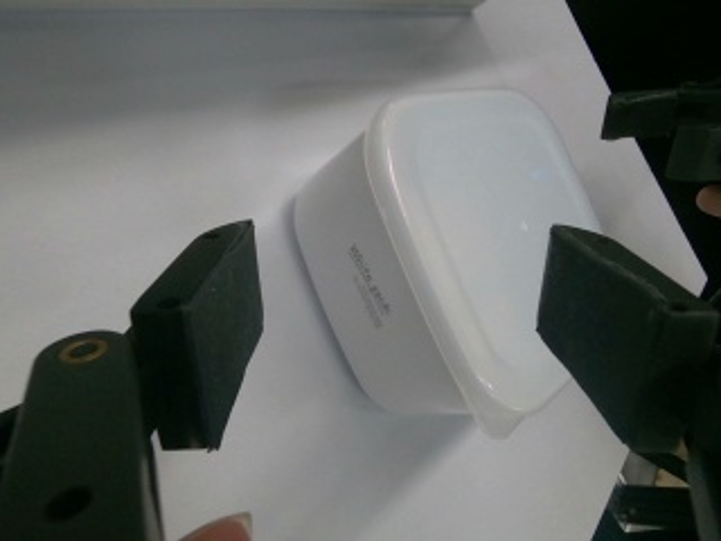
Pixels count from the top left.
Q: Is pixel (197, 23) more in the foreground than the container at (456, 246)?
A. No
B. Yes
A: A. No
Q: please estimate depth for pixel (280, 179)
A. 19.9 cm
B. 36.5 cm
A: A. 19.9 cm
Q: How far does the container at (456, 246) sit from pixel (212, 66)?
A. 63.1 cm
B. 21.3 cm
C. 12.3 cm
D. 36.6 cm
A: C. 12.3 cm
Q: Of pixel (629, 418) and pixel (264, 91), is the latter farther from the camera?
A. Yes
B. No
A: A. Yes
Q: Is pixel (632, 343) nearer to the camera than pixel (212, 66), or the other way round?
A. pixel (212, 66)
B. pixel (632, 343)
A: B. pixel (632, 343)
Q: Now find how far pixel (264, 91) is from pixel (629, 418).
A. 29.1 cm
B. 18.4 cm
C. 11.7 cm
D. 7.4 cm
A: B. 18.4 cm
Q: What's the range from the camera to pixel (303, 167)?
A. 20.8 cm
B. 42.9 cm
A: A. 20.8 cm
